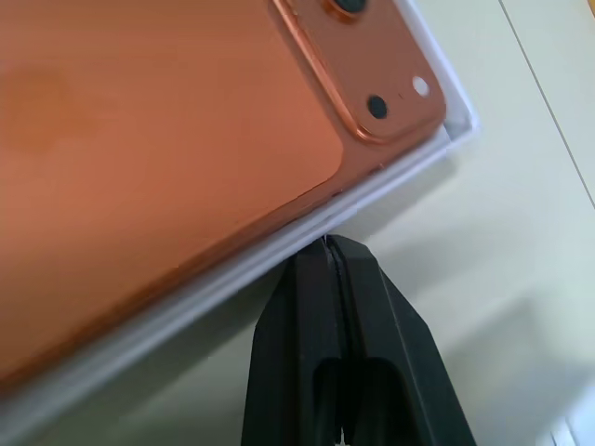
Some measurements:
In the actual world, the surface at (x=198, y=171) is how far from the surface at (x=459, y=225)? ~98 mm
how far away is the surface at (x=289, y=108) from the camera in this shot ~79 mm
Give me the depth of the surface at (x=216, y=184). ~69 mm
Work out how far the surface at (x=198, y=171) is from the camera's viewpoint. ~68 mm
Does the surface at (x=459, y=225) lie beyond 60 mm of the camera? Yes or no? Yes
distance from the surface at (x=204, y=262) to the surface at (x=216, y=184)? ~15 mm
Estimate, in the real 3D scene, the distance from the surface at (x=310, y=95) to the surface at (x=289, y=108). ~7 mm
